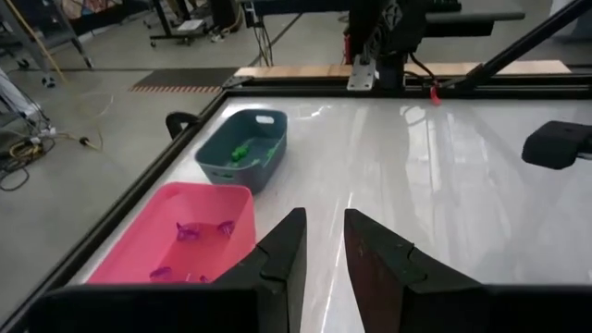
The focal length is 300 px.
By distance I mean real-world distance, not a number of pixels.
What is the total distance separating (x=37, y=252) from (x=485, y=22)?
2162 millimetres

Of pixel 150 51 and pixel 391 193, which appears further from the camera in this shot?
pixel 150 51

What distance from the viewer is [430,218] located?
14.47 inches

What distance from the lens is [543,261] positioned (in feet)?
1.011

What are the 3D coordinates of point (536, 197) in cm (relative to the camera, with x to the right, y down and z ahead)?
(29.9, 3.5, 37.2)

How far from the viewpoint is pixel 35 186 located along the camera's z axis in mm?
2002

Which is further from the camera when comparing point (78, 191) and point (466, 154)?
point (78, 191)

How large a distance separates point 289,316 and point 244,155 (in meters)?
0.465

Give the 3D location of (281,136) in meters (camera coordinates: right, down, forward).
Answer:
(-0.029, -0.056, 0.512)

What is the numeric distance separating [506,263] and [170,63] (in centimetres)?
387.5

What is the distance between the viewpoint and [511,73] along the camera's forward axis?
60.0cm

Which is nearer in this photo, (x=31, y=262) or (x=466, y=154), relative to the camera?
(x=466, y=154)

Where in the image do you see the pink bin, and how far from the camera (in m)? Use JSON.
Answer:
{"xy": [186, 232], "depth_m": 0.389}

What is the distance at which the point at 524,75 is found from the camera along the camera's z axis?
578mm

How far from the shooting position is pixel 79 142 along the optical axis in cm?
236.6

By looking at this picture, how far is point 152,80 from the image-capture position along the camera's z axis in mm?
3187

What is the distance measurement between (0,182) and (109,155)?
0.744 metres

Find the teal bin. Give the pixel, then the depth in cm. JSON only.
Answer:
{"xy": [242, 153], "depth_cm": 50.5}

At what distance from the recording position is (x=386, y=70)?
58.7 cm
